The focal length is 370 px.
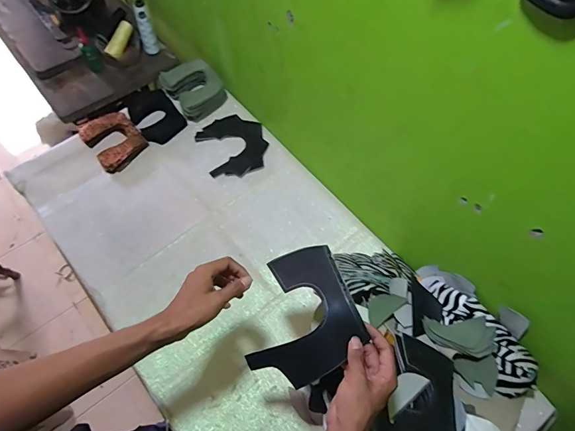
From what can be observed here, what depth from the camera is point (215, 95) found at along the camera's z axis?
1.048 meters

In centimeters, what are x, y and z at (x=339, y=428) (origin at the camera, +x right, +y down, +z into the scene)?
(6.2, 25.2, 41.7)

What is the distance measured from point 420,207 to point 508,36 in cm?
32.7

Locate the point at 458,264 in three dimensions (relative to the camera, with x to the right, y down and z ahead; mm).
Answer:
(330, 99, 727)

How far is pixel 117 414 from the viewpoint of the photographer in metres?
1.225

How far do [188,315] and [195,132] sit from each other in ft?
2.279

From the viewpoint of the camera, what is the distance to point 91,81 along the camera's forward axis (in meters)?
1.122

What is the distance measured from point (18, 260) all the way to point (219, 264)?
1524mm

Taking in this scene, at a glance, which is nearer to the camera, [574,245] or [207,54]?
[574,245]

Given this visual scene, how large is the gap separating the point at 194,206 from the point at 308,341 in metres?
0.528

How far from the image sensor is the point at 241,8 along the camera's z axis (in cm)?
85.3

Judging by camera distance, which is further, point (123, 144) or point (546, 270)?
point (123, 144)

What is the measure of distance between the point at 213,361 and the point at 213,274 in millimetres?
328

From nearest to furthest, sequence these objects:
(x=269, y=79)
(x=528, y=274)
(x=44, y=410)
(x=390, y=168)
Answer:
(x=44, y=410), (x=528, y=274), (x=390, y=168), (x=269, y=79)

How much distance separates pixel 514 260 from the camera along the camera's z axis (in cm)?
60.4

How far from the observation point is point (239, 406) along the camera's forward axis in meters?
0.683

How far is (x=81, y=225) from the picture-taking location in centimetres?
86.2

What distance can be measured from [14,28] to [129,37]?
1.322 feet

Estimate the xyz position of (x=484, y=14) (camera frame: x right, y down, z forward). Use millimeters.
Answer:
(222, -224, 457)

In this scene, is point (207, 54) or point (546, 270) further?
point (207, 54)

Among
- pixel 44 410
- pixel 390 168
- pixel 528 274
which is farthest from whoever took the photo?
pixel 390 168

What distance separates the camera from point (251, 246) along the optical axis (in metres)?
0.868

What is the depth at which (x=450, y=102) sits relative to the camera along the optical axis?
0.558 meters
